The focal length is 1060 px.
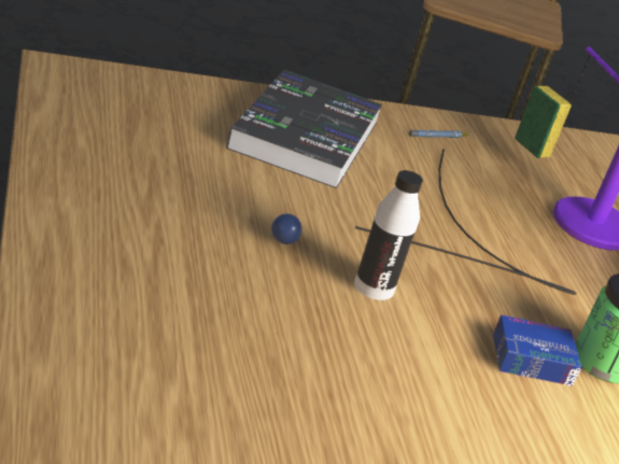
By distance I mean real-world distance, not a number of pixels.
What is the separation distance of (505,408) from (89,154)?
2.056ft

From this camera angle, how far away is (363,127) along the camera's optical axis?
1568 mm

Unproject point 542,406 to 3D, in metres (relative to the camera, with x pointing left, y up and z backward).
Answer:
(-0.259, -0.195, -1.169)

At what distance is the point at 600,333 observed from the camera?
1211 millimetres

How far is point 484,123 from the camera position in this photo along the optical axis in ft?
5.794

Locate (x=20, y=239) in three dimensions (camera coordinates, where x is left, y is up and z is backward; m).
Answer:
(0.323, -0.008, -1.206)

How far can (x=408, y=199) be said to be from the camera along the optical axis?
3.950ft

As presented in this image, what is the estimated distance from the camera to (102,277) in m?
1.183

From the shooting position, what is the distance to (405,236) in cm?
122.1

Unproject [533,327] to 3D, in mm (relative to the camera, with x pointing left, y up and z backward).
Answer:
(-264, -113, -1239)

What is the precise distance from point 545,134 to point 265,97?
423mm

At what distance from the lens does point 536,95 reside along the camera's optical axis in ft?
5.201

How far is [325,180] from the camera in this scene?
4.815 ft

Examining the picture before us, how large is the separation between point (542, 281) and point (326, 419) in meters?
0.442

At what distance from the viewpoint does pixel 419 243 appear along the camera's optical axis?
1.390 m

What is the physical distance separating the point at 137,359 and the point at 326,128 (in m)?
0.568
